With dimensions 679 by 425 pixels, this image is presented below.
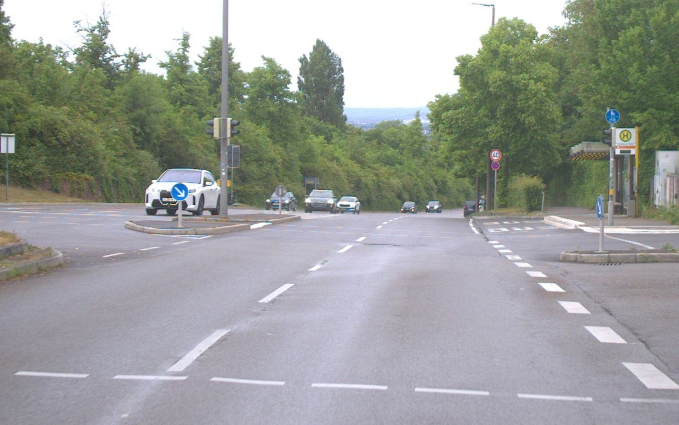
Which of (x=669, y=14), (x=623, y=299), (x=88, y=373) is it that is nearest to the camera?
(x=88, y=373)

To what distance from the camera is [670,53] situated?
177 feet

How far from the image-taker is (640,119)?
185 ft

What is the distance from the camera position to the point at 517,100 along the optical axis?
260ft

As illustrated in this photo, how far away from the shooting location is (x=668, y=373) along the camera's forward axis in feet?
42.0

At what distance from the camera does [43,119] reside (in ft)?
244

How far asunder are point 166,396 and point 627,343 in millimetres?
5905

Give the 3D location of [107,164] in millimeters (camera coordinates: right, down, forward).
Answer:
(-11538, -2393, 76917)

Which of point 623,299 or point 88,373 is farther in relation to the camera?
point 623,299

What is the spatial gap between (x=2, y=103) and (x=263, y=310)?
182 ft

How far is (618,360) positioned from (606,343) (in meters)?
1.36

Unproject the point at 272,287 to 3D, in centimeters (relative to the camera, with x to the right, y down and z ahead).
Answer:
(-86, 96, 2004)

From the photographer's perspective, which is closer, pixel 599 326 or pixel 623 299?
pixel 599 326

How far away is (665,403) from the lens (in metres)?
11.1

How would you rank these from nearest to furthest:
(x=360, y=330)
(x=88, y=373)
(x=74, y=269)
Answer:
(x=88, y=373), (x=360, y=330), (x=74, y=269)

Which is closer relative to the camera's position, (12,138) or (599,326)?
(599,326)

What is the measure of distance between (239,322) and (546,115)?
209 ft

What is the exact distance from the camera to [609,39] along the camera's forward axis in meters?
58.9

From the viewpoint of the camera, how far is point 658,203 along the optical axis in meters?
54.4

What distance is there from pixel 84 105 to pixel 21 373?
68.5 metres

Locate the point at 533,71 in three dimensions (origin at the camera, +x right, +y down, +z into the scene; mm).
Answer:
(10042, -7237, 79729)

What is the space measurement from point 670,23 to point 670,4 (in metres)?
1.76

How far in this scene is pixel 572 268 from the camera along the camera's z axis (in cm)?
2683
